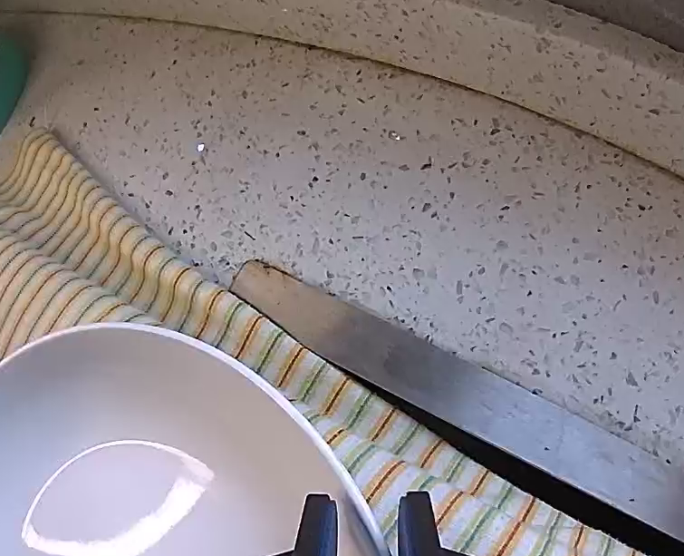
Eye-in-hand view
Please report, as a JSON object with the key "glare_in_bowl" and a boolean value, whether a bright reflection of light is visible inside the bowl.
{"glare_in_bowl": true}
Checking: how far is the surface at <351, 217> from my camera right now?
8.0 inches from the camera.
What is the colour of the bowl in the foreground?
White
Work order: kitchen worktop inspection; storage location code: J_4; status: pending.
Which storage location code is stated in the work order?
The storage location code stated in the work order is J_4.
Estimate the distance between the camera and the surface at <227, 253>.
Close to 8.4 inches.
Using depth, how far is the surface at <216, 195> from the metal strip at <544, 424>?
Somewhere around 5.9 inches.
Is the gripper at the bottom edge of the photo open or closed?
Open
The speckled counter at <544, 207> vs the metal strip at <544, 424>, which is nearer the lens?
I'd say the metal strip.
